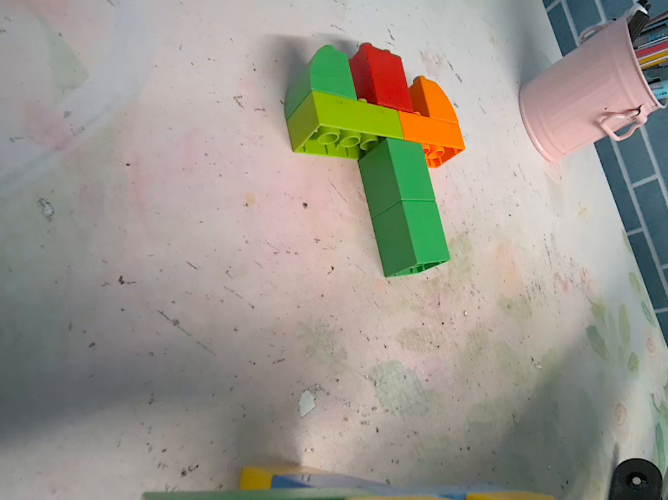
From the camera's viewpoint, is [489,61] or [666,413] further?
[666,413]

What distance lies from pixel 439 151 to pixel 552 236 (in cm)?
19.5

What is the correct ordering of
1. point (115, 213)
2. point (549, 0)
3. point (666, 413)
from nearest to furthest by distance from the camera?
point (115, 213) → point (666, 413) → point (549, 0)

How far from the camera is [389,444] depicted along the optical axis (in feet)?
0.794

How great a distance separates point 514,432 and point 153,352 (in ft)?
0.857

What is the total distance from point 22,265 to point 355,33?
0.251 metres

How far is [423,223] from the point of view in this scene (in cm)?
26.3

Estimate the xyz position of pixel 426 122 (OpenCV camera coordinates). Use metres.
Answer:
(0.066, -0.082, 0.291)

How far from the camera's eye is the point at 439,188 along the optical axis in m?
0.332

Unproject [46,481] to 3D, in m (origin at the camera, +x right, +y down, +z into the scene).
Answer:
(-0.102, 0.079, 0.167)

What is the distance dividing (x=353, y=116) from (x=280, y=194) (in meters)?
0.060

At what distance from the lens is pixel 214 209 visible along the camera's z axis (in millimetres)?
229

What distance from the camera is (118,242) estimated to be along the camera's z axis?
203 millimetres

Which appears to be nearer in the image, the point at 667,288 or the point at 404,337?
the point at 404,337

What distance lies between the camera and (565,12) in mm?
604

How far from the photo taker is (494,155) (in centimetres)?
39.0

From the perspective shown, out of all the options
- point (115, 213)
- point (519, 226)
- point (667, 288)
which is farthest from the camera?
point (667, 288)

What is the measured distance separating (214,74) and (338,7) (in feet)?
0.410

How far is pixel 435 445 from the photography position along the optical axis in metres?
0.260

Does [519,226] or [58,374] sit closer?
[58,374]

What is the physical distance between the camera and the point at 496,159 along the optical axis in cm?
39.0

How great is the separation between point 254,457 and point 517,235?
0.295 meters

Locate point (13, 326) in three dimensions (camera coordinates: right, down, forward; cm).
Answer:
(-11.5, 2.7, 17.7)
